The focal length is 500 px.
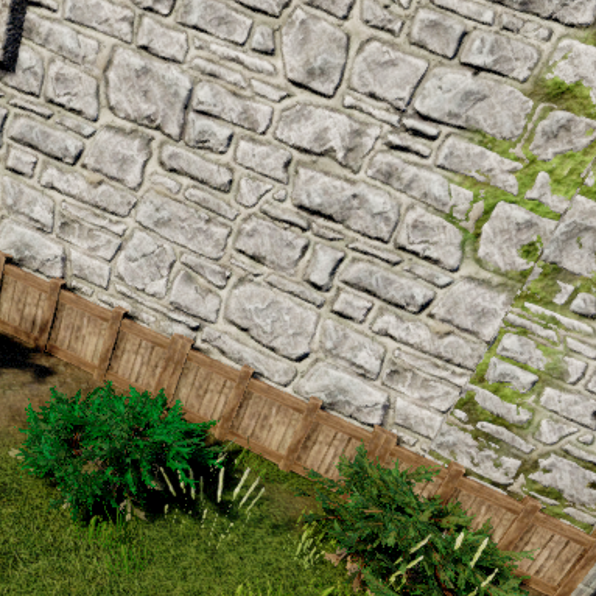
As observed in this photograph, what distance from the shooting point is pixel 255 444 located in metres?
6.82

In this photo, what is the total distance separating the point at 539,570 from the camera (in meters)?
6.46

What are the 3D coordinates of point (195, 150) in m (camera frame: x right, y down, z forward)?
(-1.34, -1.86, 6.48)

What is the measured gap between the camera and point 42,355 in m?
7.09

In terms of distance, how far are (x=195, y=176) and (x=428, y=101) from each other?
2930 millimetres

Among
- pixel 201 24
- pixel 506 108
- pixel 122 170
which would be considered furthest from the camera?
pixel 122 170

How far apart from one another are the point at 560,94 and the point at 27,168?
6.70 m

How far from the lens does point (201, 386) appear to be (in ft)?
22.5

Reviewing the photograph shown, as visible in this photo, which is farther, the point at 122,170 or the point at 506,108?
the point at 122,170

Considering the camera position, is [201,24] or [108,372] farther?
[108,372]

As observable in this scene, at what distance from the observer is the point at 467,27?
5.76 meters

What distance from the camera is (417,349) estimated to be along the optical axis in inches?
253

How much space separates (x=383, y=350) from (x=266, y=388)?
1.62m

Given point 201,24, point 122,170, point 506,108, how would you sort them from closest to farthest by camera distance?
point 506,108, point 201,24, point 122,170

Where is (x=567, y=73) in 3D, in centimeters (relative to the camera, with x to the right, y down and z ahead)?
(281, -232, 568)

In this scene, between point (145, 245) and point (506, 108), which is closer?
point (506, 108)

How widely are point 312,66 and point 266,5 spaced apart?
0.85m

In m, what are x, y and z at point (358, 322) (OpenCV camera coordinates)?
(0.76, 0.35, 6.50)

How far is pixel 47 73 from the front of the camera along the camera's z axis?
6.64m

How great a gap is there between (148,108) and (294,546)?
5.67 metres

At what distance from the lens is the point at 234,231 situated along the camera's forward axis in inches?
259

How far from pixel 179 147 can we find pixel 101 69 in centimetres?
140

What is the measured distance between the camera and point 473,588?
14.8ft
